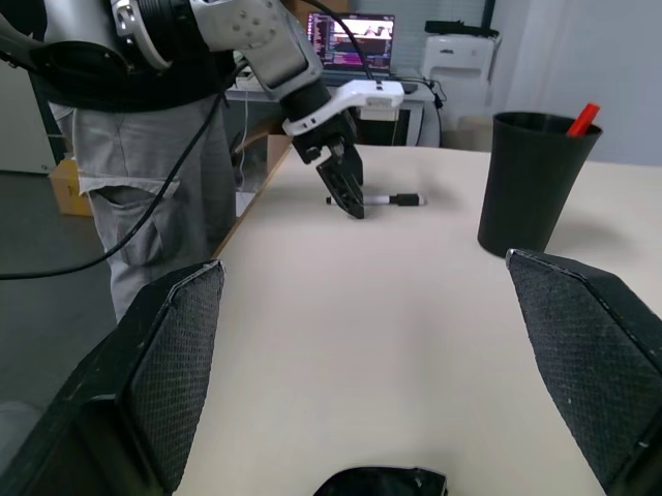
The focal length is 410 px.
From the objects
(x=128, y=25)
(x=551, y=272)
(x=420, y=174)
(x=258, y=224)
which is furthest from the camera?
(x=420, y=174)

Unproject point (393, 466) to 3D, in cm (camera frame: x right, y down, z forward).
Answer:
(3.2, 10.5, 19.2)

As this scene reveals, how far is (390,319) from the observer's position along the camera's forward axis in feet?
0.926

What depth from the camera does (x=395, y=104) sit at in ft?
1.253

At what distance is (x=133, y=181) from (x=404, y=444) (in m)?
0.596

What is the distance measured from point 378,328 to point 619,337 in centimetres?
21.7

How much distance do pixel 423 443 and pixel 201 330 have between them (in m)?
0.164

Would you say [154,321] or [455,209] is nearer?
[154,321]

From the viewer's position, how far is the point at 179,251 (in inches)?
29.58

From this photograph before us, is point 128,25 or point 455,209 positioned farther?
point 455,209

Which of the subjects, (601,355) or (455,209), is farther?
(455,209)

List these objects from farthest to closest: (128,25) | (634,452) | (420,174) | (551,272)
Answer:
1. (420,174)
2. (128,25)
3. (551,272)
4. (634,452)

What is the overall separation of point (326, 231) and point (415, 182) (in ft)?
0.572

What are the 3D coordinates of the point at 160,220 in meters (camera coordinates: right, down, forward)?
(-0.287, -0.043, 0.703)

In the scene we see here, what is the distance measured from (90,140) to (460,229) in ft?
1.790

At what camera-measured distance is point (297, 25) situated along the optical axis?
1.235 feet

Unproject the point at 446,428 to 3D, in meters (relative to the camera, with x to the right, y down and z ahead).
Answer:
(0.062, 0.095, 0.210)

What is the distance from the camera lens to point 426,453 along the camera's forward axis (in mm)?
198

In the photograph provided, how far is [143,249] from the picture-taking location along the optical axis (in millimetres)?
705

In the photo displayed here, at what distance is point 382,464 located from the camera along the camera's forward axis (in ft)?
0.630

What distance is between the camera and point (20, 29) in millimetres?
320

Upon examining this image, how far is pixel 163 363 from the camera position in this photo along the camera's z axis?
0.065 m

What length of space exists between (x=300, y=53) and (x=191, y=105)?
13.57 inches
